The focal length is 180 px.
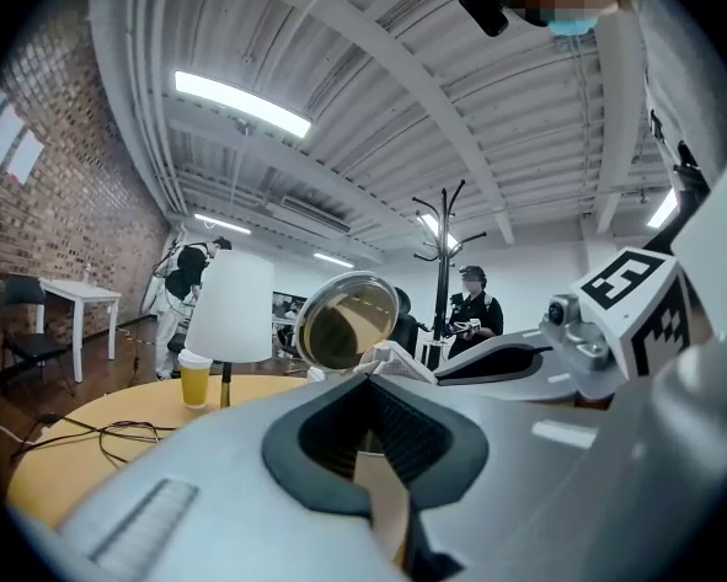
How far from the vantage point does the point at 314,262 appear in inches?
199.40

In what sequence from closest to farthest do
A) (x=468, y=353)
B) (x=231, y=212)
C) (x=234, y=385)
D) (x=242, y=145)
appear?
(x=468, y=353)
(x=234, y=385)
(x=242, y=145)
(x=231, y=212)

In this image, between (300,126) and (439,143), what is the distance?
150.4 cm

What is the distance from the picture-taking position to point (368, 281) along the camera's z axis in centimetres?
19.3

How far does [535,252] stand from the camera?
8.433ft

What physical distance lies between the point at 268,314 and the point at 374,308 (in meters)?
0.191

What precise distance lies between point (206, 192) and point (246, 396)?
12.273 feet

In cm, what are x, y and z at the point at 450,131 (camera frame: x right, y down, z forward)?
(78.2, -141.8, 123.9)

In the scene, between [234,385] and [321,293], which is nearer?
[321,293]

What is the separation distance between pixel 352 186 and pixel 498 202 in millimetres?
2119

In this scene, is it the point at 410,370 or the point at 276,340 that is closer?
the point at 410,370

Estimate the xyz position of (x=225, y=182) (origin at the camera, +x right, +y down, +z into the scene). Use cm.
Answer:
(-248.9, -192.8, 258.6)

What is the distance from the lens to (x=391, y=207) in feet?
10.163

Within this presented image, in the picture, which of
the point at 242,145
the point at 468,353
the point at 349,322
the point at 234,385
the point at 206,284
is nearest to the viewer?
the point at 468,353

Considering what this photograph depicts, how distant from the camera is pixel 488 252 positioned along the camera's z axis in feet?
10.496

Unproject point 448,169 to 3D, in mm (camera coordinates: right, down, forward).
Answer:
(1102, -1569, 2008)

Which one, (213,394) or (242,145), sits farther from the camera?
(242,145)

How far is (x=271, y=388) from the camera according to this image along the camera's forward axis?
23.79 inches

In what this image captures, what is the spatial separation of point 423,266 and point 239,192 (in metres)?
4.009

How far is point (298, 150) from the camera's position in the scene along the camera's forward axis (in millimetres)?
1995

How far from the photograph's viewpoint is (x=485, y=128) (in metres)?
1.294

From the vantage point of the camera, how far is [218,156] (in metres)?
1.988

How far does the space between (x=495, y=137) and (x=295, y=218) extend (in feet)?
10.598
